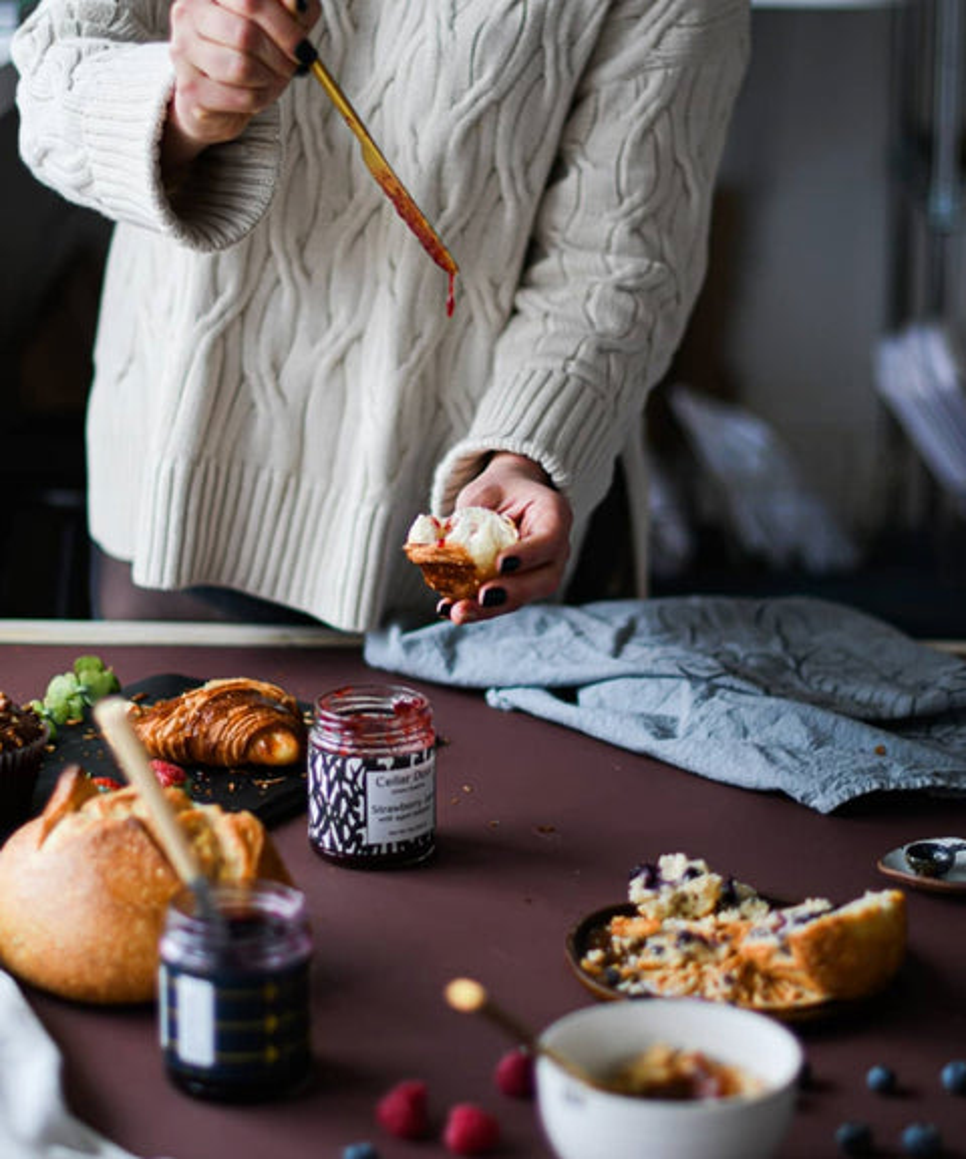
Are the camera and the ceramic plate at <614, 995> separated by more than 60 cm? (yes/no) Yes
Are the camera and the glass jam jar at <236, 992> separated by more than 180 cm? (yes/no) No
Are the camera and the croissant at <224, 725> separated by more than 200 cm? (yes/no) No
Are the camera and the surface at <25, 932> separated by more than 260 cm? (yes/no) No
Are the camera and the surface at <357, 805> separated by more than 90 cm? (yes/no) Yes
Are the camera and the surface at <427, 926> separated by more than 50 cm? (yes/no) Yes
